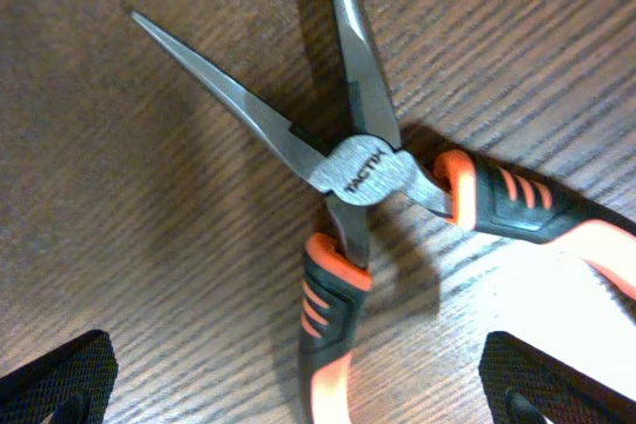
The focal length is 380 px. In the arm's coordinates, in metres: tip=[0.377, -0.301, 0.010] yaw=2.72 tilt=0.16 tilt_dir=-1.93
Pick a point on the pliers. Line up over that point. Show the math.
Pliers: pixel (499, 204)
Spot straight below the gripper: (295, 338)
Offset right in the picture ≈ 0.045 m
Offset up in the picture ≈ 0.038 m
Picture right, in the arm's axes = (cos(yaw), sin(yaw)) = (cos(2.72), sin(2.72)) = (-0.912, 0.409)
Picture up, in the arm's axes = (-sin(yaw), cos(yaw)) = (-0.409, -0.912)
Move = offset right · picture right + offset up · picture up = 0.045 · (-0.912, 0.409) + 0.038 · (-0.409, -0.912) = (-0.057, -0.016) m
Goal = tip + move = (0.377, -0.301) + (-0.057, -0.016) = (0.320, -0.317) m
Distance to move = √((-0.057)² + (-0.016)²) = 0.059 m
Already lined up (within 0.02 m)? 0.059 ≥ 0.02, so no
